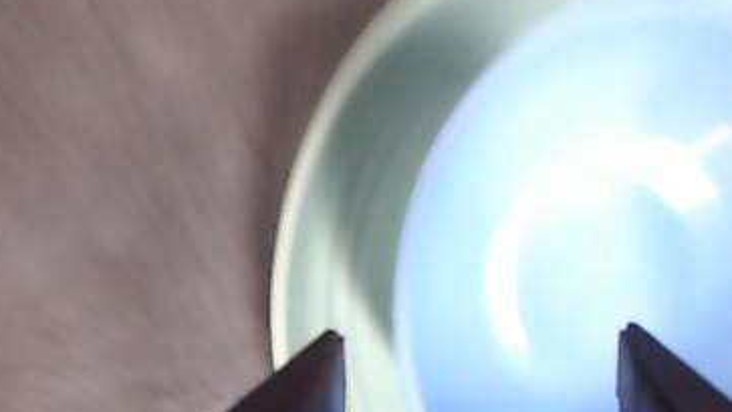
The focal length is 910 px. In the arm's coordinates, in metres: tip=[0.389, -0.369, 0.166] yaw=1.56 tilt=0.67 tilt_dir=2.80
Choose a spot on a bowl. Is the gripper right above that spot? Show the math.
Bowl: pixel (672, 297)
Where the gripper would land: (370, 370)
Offset right in the image ≈ 0.089 m
Offset up in the image ≈ 0.021 m
Image right, in the arm's axes = (cos(yaw), sin(yaw)) = (cos(1.56), sin(1.56)) = (0.011, 1.000)
Image up, in the arm's axes = (-sin(yaw), cos(yaw)) = (-1.000, 0.011)
Move = offset right * image right + offset up * image up = 0.089 * (0.011, 1.000) + 0.021 * (-1.000, 0.011) = (-0.020, 0.089) m
New position = tip + move = (0.389, -0.369) + (-0.020, 0.089) = (0.369, -0.280) m
Length of the move = sqrt((-0.020)^2 + 0.089^2) = 0.091 m
Lined up (within 0.02 m)? 0.091 >= 0.02, so no
